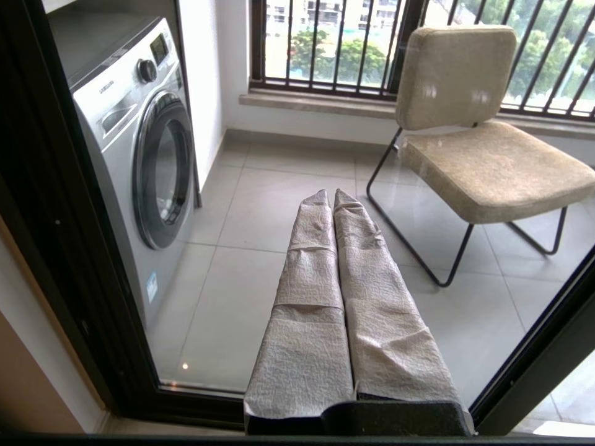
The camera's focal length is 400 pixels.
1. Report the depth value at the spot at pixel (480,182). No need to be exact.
Its depth is about 1.42 metres.
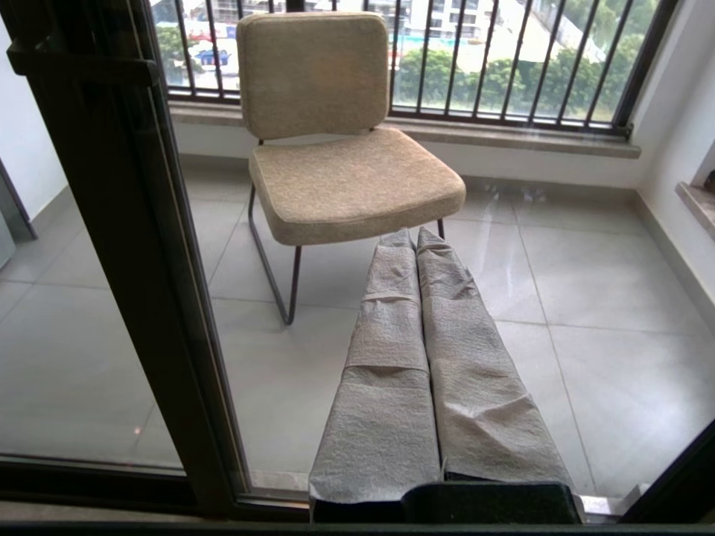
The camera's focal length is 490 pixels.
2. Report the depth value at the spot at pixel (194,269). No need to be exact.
Its depth is about 0.65 metres.
